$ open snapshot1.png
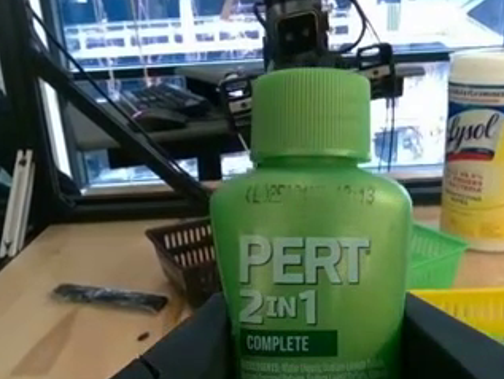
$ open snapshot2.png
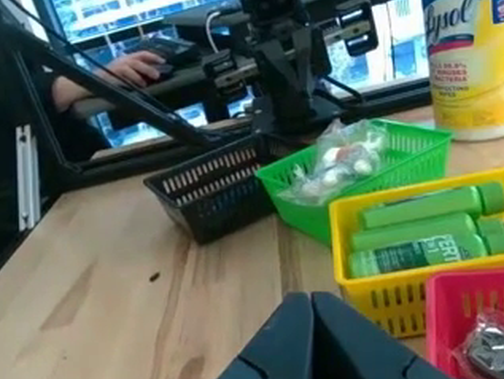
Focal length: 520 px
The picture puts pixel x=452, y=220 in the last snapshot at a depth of 335 mm.
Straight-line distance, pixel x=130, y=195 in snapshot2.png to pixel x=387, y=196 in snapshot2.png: 418 mm.
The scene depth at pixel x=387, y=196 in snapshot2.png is 378 mm.
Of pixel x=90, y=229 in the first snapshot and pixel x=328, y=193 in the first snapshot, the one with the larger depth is pixel x=90, y=229 in the first snapshot.
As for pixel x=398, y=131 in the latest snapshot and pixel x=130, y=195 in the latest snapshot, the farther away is pixel x=130, y=195 in the latest snapshot.
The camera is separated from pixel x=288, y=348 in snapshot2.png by 76 mm.
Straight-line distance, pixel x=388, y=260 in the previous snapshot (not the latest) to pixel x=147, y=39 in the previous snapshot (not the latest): 3519 mm.
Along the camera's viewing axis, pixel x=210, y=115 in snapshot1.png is 1110 mm out.
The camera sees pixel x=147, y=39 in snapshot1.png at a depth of 3398 mm.
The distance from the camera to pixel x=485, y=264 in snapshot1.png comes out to 529 mm.
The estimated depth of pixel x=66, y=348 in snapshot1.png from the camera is 431 mm.
